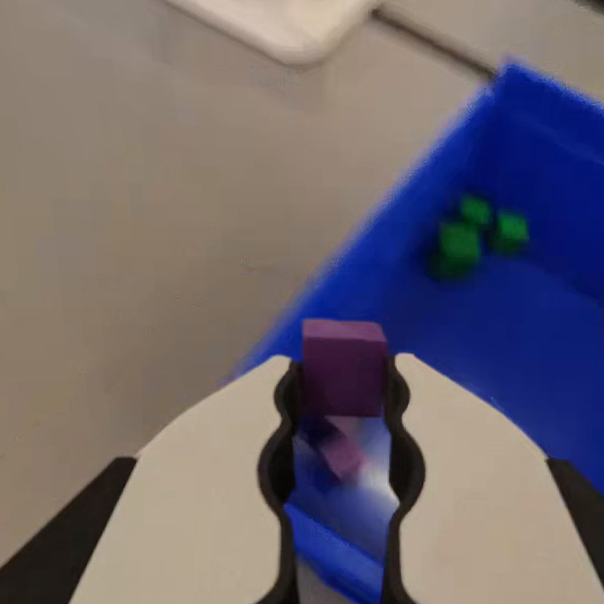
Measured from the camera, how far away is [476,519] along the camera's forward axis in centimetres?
7.6

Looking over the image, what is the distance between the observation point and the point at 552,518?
75mm

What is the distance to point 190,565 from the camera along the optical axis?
71mm

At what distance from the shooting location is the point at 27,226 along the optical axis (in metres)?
0.377

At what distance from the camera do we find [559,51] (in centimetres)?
54.7

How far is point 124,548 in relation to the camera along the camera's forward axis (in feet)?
0.243

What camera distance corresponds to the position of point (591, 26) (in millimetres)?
574

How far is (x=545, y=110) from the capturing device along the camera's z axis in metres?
0.350

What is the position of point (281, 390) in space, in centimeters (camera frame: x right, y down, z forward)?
(-0.3, 2.0, 11.2)

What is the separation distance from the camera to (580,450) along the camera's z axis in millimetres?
317

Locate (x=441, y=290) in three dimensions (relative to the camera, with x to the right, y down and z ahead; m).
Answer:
(0.096, -0.001, 0.378)
